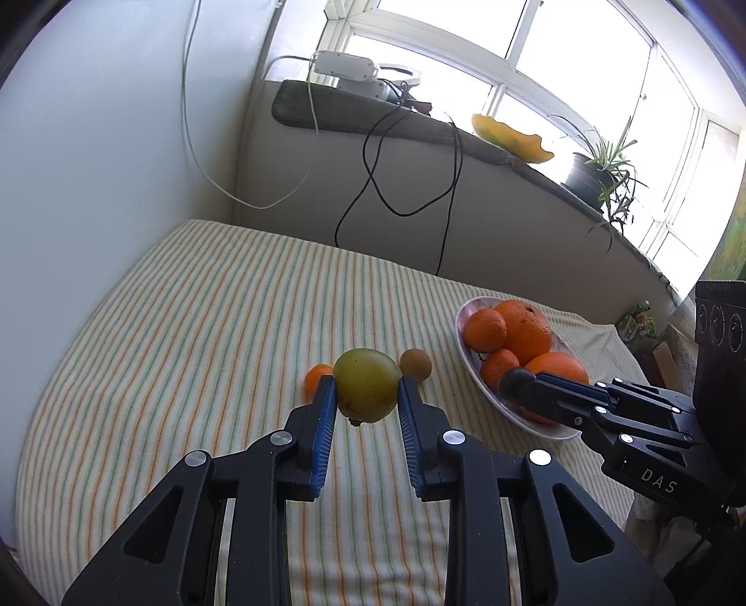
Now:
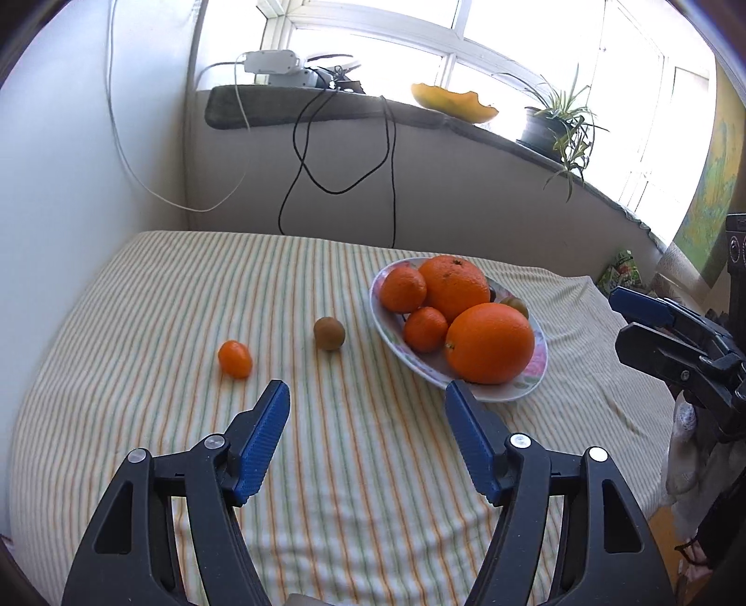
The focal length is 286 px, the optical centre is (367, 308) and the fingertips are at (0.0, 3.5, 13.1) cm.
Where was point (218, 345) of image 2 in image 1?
[300, 365]
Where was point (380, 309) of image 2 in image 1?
[463, 346]
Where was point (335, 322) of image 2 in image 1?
[423, 355]
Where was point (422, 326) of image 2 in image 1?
[502, 367]
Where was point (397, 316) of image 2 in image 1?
[473, 354]
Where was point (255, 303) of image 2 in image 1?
[334, 322]
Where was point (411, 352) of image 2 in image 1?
[490, 390]
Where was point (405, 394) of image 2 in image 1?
[480, 429]
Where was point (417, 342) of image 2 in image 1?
[495, 382]
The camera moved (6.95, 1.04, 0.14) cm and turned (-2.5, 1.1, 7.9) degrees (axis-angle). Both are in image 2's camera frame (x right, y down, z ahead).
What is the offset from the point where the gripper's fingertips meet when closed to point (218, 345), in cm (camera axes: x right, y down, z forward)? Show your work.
Same point in image 1: (300, 365)
Lens distortion: too large to triangulate
Depth ≈ 20.2 cm
Right of the camera ≈ -11.7 cm
Down from the camera ≈ 2.9 cm
From the fingertips = (right, down, depth) − fingertips = (-11.7, 2.9, 20.2) − (0.0, 3.5, 13.1) = (-11.7, -0.6, 7.1) cm
Would the fingertips close on that exact spot? no
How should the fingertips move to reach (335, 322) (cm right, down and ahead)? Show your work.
Same point in image 1: (423, 355)
Lens distortion: small
With the camera's turn undone = (423, 355) rotated by (2.5, -1.1, -7.9) degrees = (422, 334)
Shift in x = 422 − 335 = 87 px
Pixels from centre = 422 − 367 = 55 px
Depth = (focal length × move right − pixels from centre × move ahead) ÷ shift = (286 × 6.95 − 55 × 0.14) ÷ 87 = (1987.7 − 7.7) ÷ 87 = 1980 ÷ 87 = 22.8 cm
Right of the camera = (x − centre x) × depth ÷ focal length = (335 − 367) × 22.8 ÷ 286 = -2.6 cm
Down from the camera = (y − centre y) × depth ÷ focal length = (322 − 308) × 22.8 ÷ 286 = 1.1 cm
From the fingertips = (right, down, depth) − fingertips = (-2.6, 1.1, 22.8) − (0.0, 3.5, 13.1) = (-2.6, -2.4, 9.7) cm
Would the fingertips close on that exact spot? no
